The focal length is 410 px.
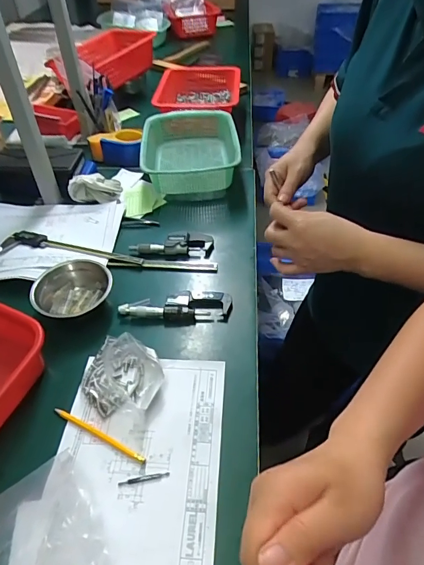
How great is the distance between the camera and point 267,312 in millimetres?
1043

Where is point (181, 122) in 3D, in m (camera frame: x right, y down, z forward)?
(-0.073, -0.388, 0.989)

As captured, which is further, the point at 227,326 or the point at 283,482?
the point at 227,326

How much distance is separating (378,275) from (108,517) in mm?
410

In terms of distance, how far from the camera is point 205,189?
2.857 ft

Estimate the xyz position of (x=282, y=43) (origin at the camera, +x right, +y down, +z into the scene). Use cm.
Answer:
(41.3, -139.6, 236.9)

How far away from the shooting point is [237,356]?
615 mm

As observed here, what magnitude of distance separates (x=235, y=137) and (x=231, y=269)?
1.086 feet

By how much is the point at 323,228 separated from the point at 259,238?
131.4 centimetres

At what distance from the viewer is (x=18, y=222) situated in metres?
0.811

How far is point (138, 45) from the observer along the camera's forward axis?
101.5 centimetres

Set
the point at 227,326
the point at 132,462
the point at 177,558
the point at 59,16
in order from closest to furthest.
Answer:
1. the point at 177,558
2. the point at 132,462
3. the point at 227,326
4. the point at 59,16

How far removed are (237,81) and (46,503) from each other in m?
1.082

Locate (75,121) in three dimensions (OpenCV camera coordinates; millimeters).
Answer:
(-322, -380, 959)

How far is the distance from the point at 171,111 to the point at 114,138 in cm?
16.2

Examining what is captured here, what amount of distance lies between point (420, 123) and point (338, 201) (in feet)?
0.383

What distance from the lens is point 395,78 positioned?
0.423m

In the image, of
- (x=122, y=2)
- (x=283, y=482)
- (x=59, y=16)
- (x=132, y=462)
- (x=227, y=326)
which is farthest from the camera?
(x=122, y=2)

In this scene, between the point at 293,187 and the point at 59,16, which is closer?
the point at 293,187

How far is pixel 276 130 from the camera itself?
2133mm

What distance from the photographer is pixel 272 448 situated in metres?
1.063

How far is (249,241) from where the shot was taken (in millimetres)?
800

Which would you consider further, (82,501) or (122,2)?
(122,2)
